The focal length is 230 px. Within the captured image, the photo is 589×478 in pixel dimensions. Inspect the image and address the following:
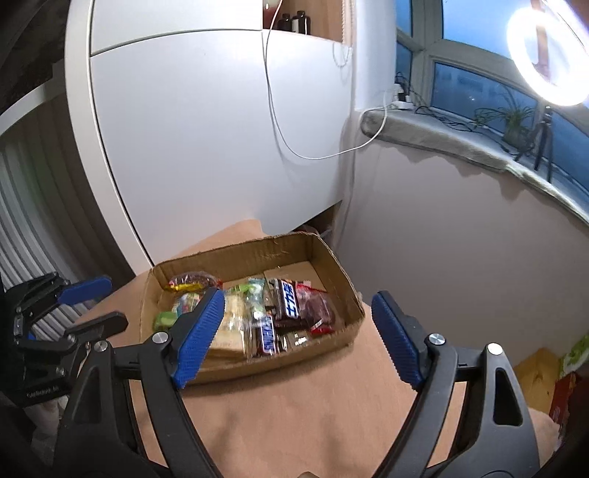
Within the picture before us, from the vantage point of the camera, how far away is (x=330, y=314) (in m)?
0.257

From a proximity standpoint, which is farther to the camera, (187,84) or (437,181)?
(437,181)

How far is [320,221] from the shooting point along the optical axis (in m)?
0.852

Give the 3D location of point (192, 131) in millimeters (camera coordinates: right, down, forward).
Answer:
(-172, -170, 323)

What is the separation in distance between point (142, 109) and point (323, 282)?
382 millimetres

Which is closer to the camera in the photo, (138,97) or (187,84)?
(138,97)

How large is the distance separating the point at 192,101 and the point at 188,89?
2.3cm

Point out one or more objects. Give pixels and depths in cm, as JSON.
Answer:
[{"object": "red-and-gold wrapper", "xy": [191, 281], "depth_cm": 27.9}, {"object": "small green sweet", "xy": [164, 318], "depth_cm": 23.6}, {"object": "dark chocolate bar", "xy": [291, 304], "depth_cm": 27.9}, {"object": "tan-covered tabletop", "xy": [294, 412], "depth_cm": 19.5}]

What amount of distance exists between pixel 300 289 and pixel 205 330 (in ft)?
0.677

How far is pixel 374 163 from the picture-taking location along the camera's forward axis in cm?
63.0

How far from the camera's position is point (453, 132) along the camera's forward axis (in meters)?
0.456

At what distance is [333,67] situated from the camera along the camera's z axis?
0.461 metres

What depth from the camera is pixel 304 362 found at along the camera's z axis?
245 mm

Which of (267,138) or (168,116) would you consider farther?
(267,138)

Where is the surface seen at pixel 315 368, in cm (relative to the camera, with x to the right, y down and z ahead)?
(2.3, 16.2, 23.9)

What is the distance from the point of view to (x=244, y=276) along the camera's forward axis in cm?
34.8

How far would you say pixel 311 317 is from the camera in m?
0.258

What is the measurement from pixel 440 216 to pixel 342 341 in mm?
487
